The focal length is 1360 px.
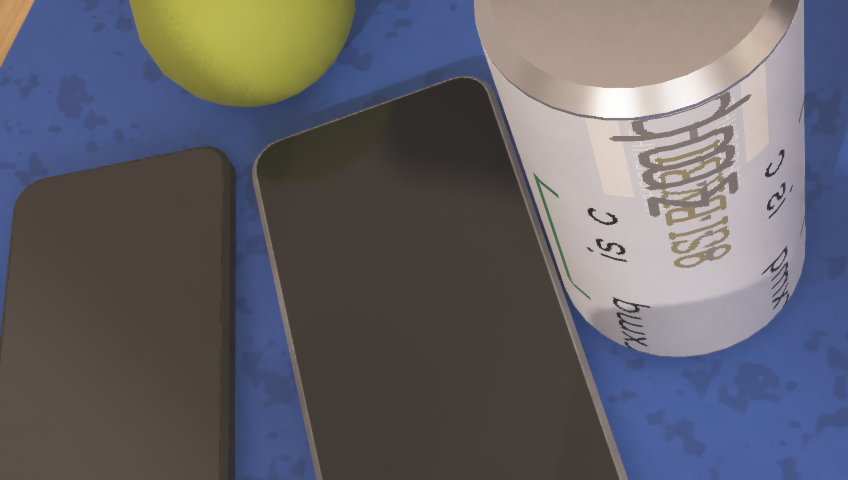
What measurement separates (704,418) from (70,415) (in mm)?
177

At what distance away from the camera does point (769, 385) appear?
34.9 centimetres

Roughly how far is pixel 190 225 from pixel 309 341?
5.8 centimetres

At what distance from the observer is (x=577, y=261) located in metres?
0.328

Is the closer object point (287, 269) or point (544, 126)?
point (544, 126)

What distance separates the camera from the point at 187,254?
40.4 cm

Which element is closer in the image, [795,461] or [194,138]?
[795,461]

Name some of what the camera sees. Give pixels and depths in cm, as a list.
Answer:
- can (661, 158): 27.0 cm

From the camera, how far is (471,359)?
0.364 metres

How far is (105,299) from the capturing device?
40.3cm

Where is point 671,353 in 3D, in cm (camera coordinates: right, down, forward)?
(6.4, 3.0, 35.3)

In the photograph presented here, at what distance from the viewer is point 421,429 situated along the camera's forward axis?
358 millimetres

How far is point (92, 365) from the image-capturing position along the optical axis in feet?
1.289

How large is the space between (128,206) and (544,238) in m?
0.131

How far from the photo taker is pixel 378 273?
0.384 m

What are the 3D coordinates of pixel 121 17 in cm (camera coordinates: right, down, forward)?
(-10.4, -7.7, 46.8)

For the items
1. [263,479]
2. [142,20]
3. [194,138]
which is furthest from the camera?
[194,138]

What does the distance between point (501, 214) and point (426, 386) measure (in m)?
0.055
